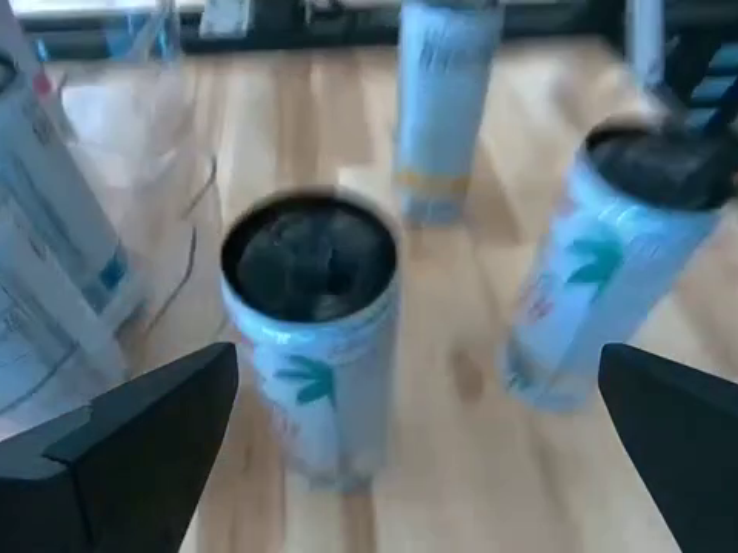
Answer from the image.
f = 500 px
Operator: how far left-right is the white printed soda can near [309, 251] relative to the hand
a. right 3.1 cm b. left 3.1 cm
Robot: b.
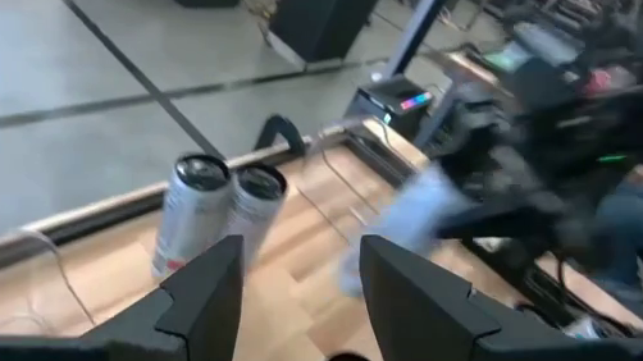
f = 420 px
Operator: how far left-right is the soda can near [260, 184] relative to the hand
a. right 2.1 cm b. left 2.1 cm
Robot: b.
